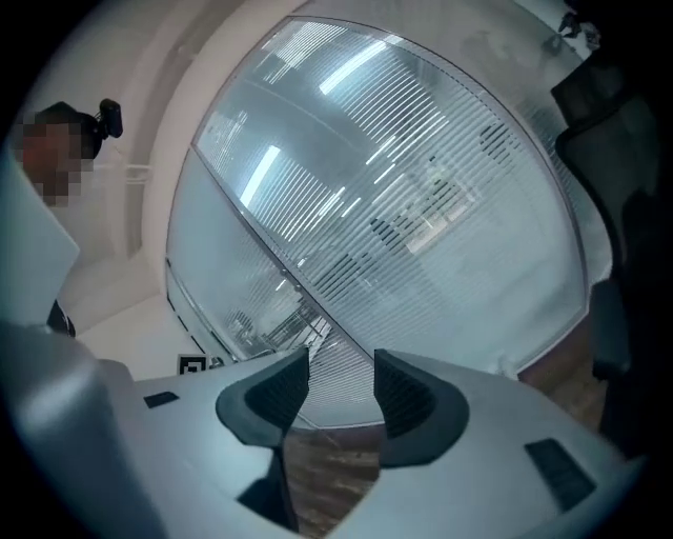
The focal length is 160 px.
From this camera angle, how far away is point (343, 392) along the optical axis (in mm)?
755

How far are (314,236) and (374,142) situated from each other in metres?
0.367

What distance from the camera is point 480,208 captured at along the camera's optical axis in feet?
1.202

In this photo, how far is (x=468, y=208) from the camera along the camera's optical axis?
0.380 m

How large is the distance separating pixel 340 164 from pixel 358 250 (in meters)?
0.288

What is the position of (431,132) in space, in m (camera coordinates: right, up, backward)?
(0.275, 0.409, -0.343)

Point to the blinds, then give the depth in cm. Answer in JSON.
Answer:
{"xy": [421, 211], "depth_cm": 42.9}

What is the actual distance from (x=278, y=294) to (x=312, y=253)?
0.265 m

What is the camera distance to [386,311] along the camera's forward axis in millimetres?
553

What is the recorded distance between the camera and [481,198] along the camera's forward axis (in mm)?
355

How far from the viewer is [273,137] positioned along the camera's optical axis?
48.9cm

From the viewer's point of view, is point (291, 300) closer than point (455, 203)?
No

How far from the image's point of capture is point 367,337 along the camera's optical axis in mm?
601

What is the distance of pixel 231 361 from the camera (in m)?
1.025

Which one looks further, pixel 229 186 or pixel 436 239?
pixel 229 186

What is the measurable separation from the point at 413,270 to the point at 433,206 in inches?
8.05

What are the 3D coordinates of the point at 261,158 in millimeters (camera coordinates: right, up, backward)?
(-316, 451, -529)

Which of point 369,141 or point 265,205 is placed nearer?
point 369,141
